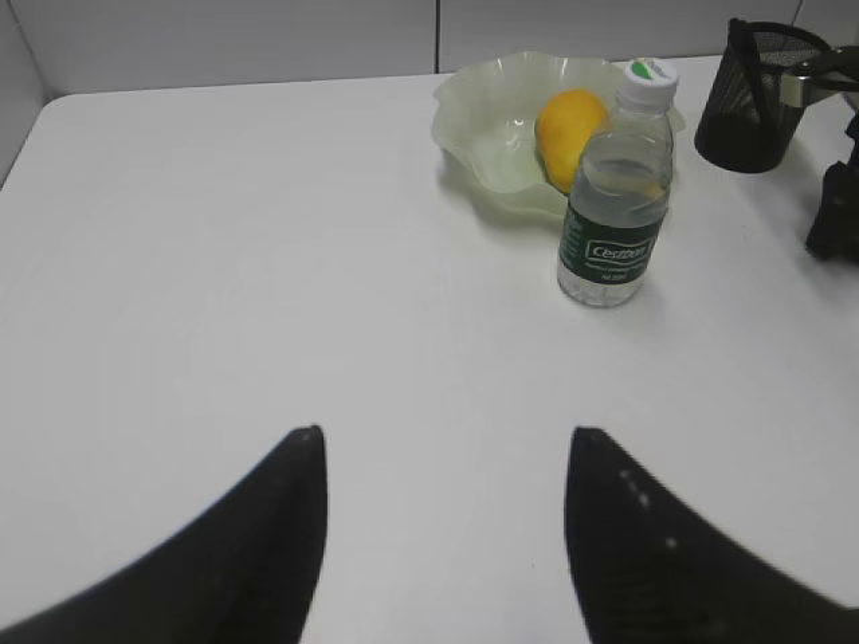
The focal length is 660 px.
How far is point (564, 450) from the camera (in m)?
0.395
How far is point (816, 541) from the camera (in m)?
0.358
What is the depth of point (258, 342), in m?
0.449
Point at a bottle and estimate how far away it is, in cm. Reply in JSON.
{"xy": [619, 195], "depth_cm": 41.0}
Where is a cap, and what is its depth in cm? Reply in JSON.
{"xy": [648, 87], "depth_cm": 36.8}
